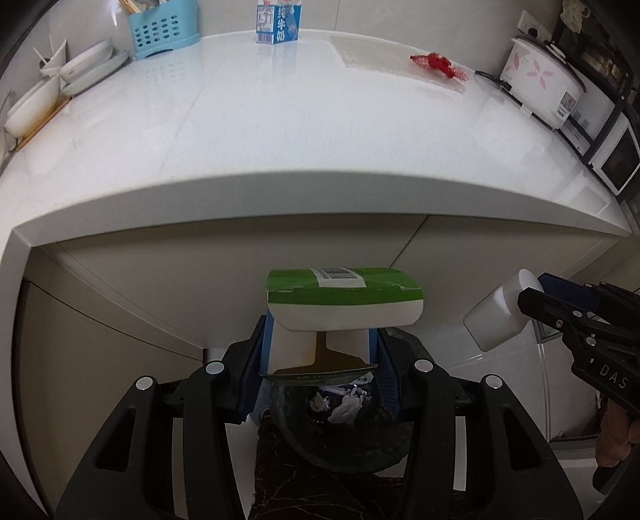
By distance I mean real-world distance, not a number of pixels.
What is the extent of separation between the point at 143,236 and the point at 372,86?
263mm

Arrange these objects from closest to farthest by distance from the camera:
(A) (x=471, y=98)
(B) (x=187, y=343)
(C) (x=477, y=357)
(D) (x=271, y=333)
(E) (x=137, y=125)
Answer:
(D) (x=271, y=333), (E) (x=137, y=125), (A) (x=471, y=98), (B) (x=187, y=343), (C) (x=477, y=357)

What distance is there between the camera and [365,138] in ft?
0.488

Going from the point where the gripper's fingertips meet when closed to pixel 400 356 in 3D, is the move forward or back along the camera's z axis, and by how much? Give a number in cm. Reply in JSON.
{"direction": "back", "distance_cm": 5.0}

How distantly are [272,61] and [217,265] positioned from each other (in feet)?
0.829

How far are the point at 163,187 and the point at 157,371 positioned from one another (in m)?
0.498

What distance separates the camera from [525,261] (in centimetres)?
35.9

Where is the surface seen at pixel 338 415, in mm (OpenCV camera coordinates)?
(53, 385, 538)

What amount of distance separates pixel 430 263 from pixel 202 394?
0.310m

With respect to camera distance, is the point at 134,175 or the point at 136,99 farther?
the point at 136,99

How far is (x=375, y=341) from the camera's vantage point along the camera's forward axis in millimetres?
94

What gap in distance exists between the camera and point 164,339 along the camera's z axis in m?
0.485

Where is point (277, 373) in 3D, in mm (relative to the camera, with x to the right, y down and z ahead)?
(-15, 41, 84)

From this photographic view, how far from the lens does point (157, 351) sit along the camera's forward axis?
0.443 metres

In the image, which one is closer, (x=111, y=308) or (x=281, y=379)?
(x=281, y=379)

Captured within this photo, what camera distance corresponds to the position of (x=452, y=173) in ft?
0.473

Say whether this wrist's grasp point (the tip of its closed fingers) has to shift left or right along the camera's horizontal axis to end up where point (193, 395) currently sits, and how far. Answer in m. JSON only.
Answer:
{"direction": "left", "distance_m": 0.036}

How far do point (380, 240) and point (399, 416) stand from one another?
0.195 m

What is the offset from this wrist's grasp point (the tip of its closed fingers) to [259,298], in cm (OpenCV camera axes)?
(-8.5, 1.7, 21.8)

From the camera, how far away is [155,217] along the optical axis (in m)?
0.136

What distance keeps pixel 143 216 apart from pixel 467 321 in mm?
261

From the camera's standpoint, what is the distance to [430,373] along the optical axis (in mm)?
69

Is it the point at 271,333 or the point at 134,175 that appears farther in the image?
the point at 134,175

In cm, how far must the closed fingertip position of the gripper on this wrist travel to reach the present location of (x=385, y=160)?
10.7

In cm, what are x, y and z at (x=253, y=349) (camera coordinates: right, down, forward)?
(-2.4, 3.3, 8.7)

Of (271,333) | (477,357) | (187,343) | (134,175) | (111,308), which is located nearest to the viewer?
(271,333)

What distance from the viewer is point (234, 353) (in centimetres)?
8.4
